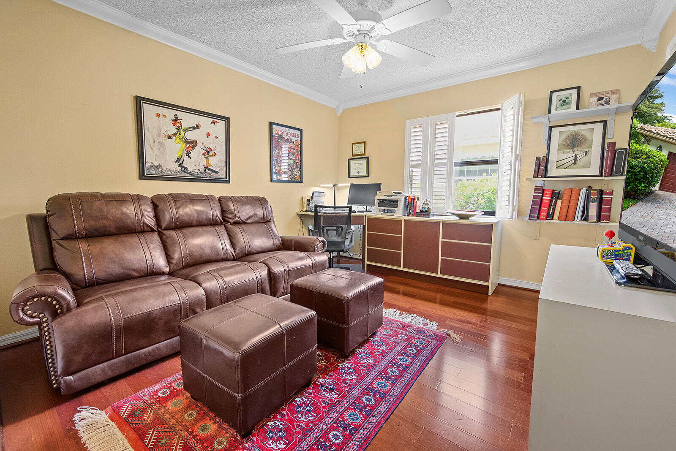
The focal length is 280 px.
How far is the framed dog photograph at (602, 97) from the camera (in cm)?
258.2
